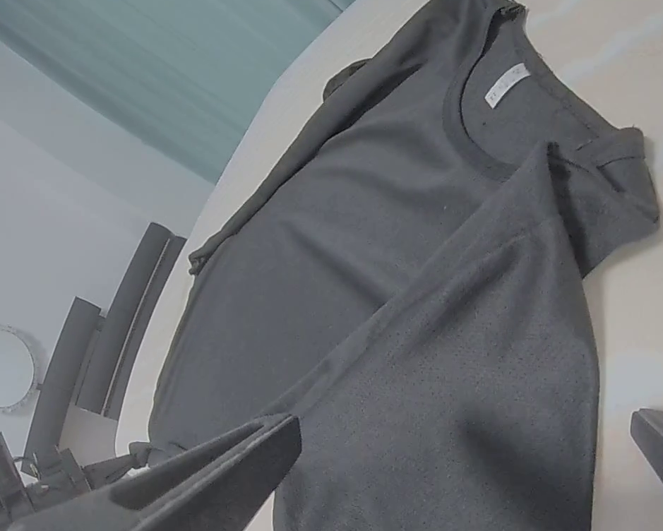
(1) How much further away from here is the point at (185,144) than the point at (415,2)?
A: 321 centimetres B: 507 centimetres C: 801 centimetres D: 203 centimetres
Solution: D
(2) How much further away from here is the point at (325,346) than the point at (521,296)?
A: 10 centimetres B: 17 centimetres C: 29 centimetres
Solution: A
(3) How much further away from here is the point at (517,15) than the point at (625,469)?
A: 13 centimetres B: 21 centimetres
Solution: A
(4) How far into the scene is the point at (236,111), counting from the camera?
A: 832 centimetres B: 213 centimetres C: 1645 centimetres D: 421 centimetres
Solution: B
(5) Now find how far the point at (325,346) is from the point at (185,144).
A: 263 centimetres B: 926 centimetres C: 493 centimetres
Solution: A
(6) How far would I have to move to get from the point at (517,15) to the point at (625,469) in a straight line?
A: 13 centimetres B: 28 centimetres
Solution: B
